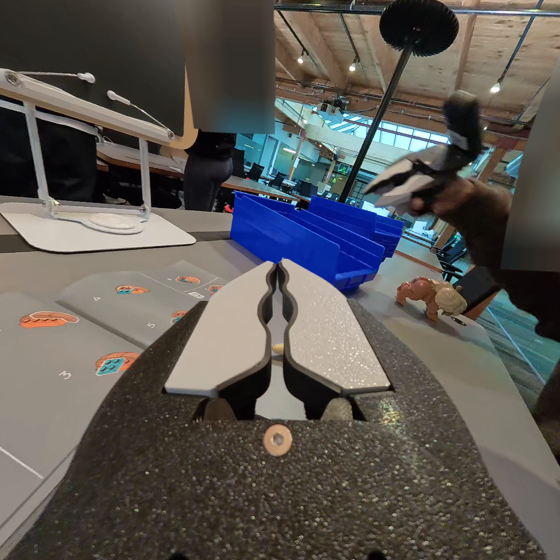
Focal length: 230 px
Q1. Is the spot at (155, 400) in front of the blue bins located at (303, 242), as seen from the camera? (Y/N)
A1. Y.

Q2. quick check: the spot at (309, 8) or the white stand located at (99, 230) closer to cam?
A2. The white stand located at (99, 230).

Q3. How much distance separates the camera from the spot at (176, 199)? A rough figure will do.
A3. Roughly 7 feet.

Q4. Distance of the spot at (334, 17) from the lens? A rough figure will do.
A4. Roughly 12 feet.

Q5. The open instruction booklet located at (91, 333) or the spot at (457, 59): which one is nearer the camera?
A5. The open instruction booklet located at (91, 333).

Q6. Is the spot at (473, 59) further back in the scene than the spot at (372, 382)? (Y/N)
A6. Y.

